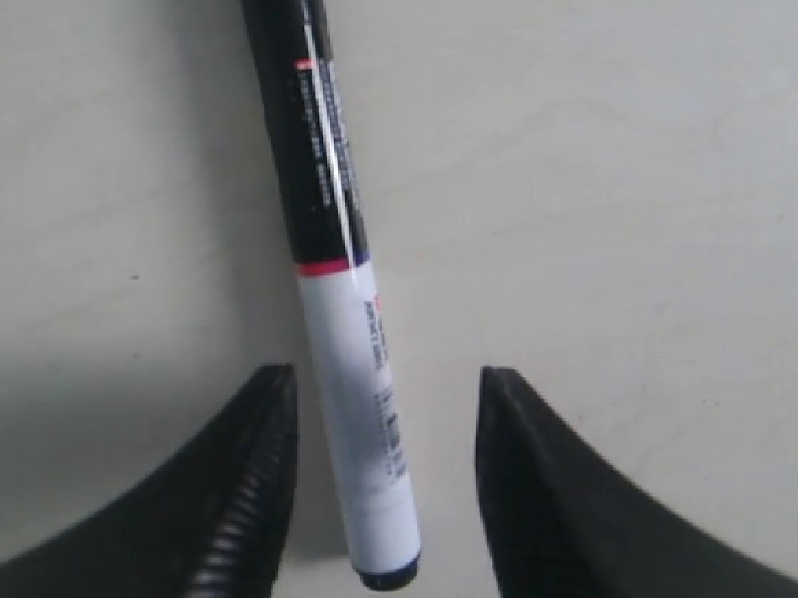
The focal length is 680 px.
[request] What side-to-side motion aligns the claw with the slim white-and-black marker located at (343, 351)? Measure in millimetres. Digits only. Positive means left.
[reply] +10
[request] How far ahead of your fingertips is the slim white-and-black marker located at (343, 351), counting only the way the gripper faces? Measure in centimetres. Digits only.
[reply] 1.2
